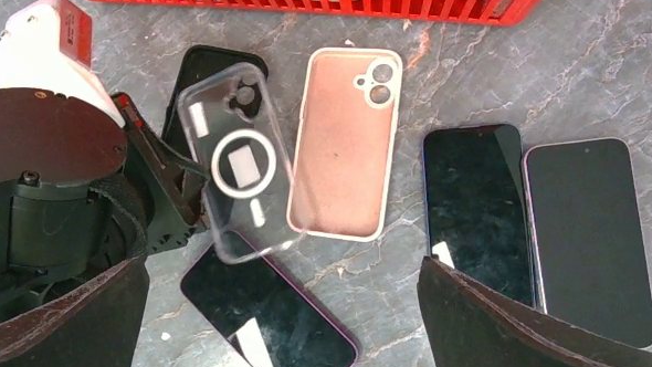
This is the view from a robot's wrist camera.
Is the width of the phone case at [353, 76] larger than 14 cm? Reply YES or NO.
Answer: NO
To move the phone case at [353, 76] onto the spot where the purple-edged phone at [294, 346] is, which way and how far in camera left/right, up/down and forward/back?
Answer: left: 4.8 cm, down: 21.4 cm, back: 1.6 cm
